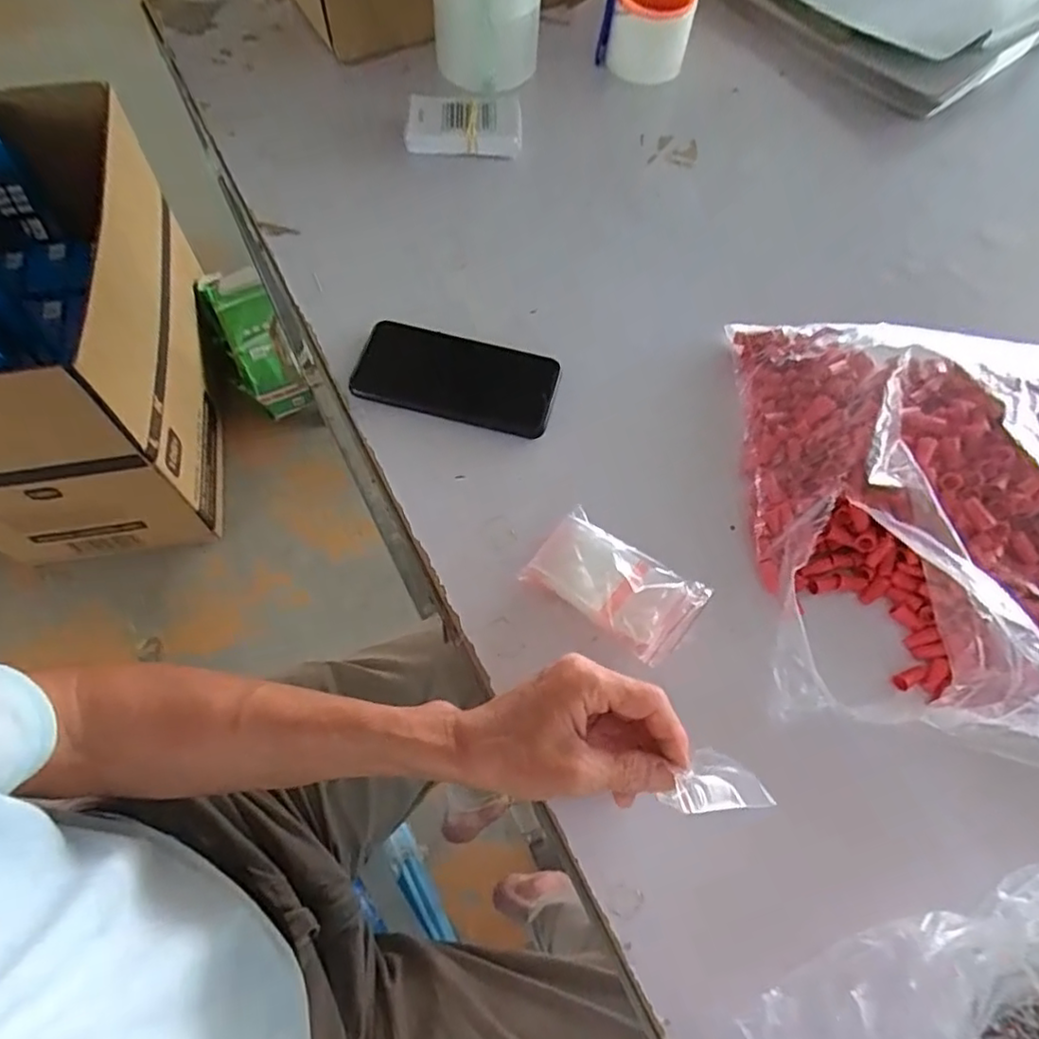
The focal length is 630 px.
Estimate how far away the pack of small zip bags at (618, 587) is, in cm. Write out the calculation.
Edges: (548, 535), (686, 632)
True size across the line of sight ~ 11.5 cm
Size in pixels = sqrt((686 - 548)**2 + (632 - 535)**2) = 169 px
Distance = focal length * true size / size in pixels = 630 * 11.5 / 169 = 42.9 cm
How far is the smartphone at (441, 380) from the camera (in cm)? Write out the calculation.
Edges: (360, 355), (553, 402)
True size across the line of sight ~ 15.9 cm
Size in pixels = sqrt((553 - 360)**2 + (402 - 355)**2) = 199 px
Distance = focal length * true size / size in pixels = 630 * 15.9 / 199 = 50.3 cm
